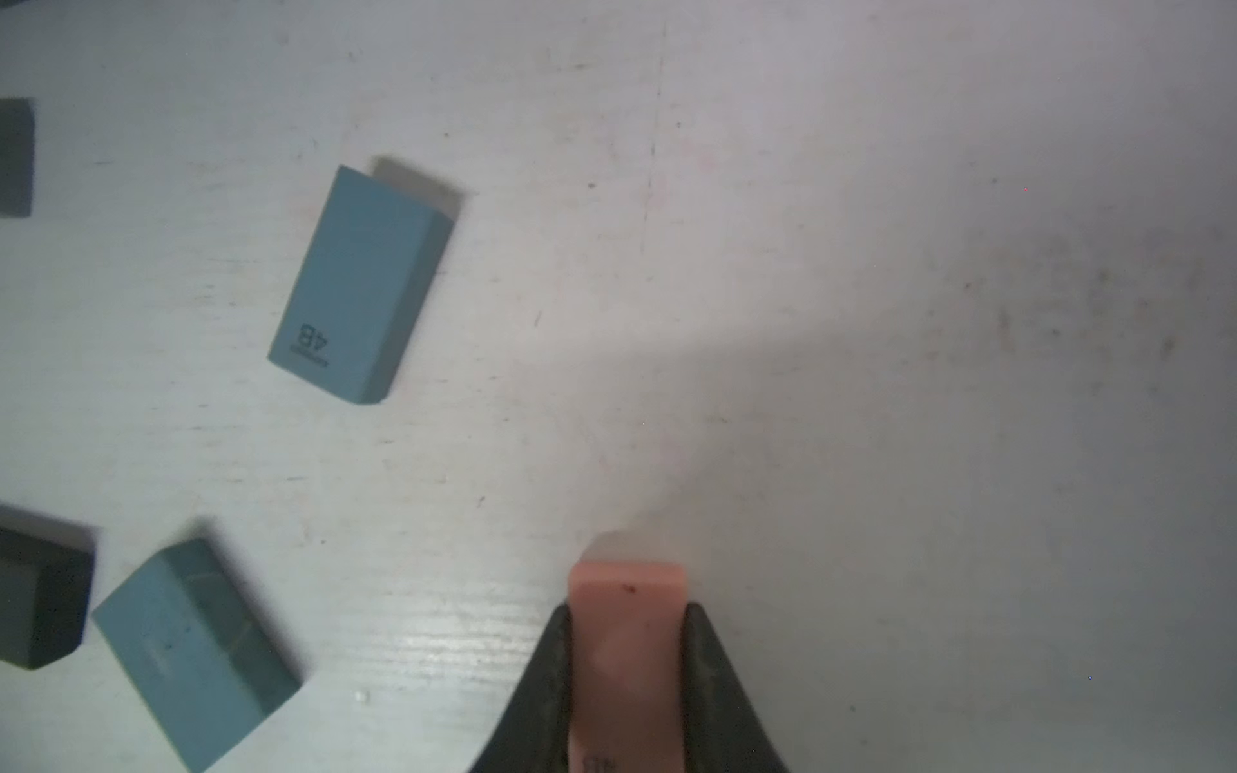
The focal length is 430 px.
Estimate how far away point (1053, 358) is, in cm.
8.2
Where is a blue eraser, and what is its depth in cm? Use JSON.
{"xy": [380, 237], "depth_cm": 8.4}
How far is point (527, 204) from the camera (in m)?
0.088
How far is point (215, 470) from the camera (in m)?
0.095
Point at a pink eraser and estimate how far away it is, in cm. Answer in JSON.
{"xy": [625, 597], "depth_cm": 8.2}
